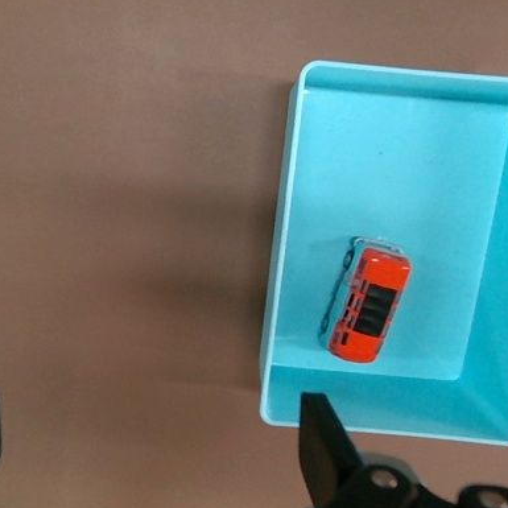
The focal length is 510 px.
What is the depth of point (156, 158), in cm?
52.0
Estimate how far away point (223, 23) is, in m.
0.493
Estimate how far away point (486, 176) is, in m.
0.510
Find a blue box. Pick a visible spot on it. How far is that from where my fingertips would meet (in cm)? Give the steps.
Where the fingertips would meet: pixel (154, 405), depth ≈ 16.4 cm
Blue box: pixel (455, 168), depth ≈ 51.0 cm
Ahead = object depth − fingertip depth = 51.0 − 16.4 = 34.6 cm
Right of the fingertips ≈ 28.0 cm
Down from the fingertips ≈ -11.2 cm
Total distance = √(ahead² + right² + down²) = √(34.6² + 28.0² + (-11.2)²) = 45.9 cm
